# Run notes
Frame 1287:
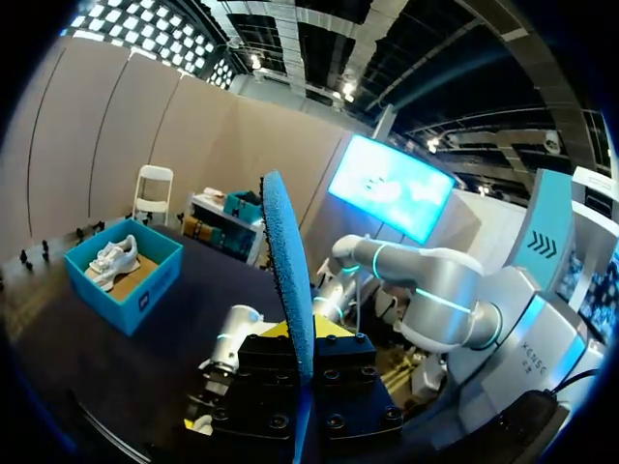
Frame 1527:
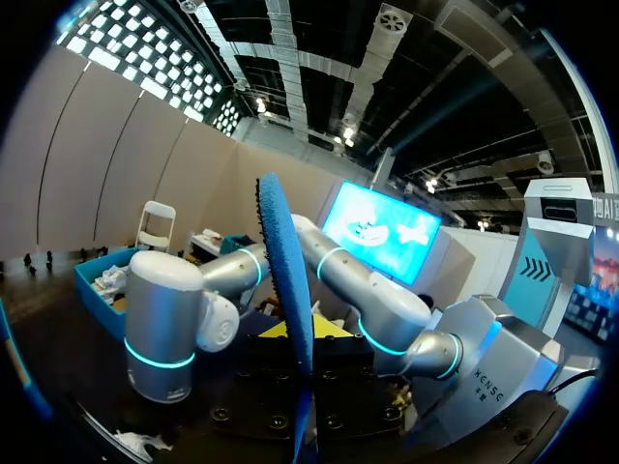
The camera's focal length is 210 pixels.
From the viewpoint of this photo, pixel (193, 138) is 6.7 feet away.
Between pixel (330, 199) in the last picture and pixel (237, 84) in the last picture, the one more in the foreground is pixel (330, 199) in the last picture.
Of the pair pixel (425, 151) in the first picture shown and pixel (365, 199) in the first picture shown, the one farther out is pixel (425, 151) in the first picture shown.
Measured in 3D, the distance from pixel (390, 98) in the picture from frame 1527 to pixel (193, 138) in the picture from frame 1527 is 14.4 feet.
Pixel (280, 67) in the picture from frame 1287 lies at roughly 15.8 feet from the camera.
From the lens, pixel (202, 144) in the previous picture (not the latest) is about 7.1 feet away.
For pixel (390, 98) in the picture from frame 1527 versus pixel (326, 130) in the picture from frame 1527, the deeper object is pixel (326, 130) in the picture from frame 1527.
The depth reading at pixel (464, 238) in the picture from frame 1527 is 8.9 feet.
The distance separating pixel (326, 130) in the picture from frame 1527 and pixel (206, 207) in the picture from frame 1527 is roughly 18.5 feet.
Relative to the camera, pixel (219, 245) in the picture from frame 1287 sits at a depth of 5.9 feet.
